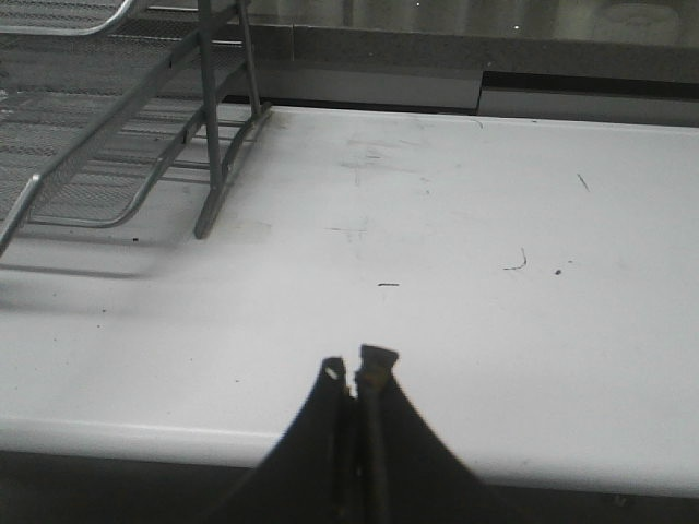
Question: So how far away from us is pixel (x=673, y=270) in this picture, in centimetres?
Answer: 41.4 centimetres

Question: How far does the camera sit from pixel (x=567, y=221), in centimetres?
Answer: 46.9 centimetres

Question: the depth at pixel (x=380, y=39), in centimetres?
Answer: 60.8 centimetres

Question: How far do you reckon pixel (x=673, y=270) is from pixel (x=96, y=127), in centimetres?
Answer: 41.1 centimetres

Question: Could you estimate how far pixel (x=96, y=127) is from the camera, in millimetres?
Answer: 292 millimetres

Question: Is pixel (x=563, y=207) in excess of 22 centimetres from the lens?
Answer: Yes

